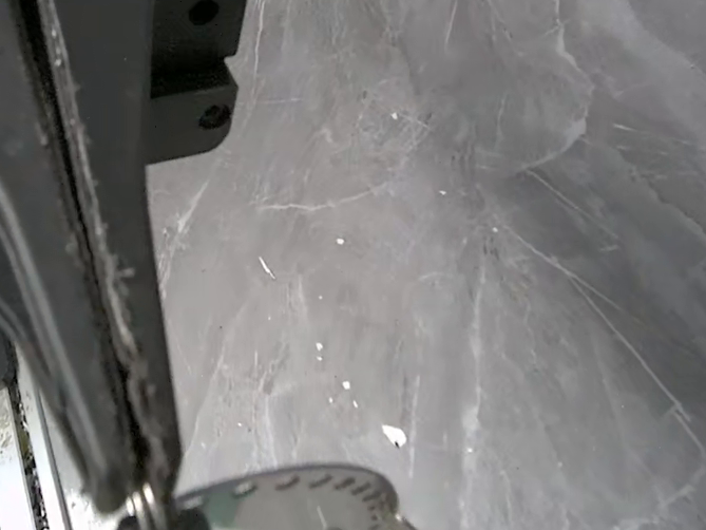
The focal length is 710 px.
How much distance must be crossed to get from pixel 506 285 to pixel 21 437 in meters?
0.310

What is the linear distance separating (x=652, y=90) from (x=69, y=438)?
505 mm

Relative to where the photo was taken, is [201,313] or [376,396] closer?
[376,396]

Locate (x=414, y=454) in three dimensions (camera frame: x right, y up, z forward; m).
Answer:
(0.027, -0.092, 0.424)

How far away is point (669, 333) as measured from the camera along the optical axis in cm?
44.7

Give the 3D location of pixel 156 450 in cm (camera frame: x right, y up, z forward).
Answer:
(-2.3, -2.0, 8.6)

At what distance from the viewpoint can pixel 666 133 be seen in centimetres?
50.6

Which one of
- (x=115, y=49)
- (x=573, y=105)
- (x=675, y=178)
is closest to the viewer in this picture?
(x=115, y=49)

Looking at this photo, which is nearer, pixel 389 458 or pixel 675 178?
pixel 389 458

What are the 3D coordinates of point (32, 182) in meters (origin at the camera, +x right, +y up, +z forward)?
(-0.040, 0.009, 0.084)

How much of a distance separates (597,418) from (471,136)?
0.183 meters

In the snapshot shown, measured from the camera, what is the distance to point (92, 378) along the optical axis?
8.3 centimetres

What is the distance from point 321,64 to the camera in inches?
22.21

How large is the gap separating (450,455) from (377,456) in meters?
0.037

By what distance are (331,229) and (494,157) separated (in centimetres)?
11.4

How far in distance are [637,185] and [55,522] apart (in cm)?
39.6

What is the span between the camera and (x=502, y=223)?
485mm

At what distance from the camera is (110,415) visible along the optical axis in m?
0.083

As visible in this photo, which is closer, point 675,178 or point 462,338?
point 462,338

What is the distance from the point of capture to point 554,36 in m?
0.552

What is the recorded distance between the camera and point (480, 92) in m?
0.534

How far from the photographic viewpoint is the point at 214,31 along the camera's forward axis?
0.481 ft

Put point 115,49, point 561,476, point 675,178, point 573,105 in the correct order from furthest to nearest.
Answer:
point 573,105 > point 675,178 > point 561,476 > point 115,49
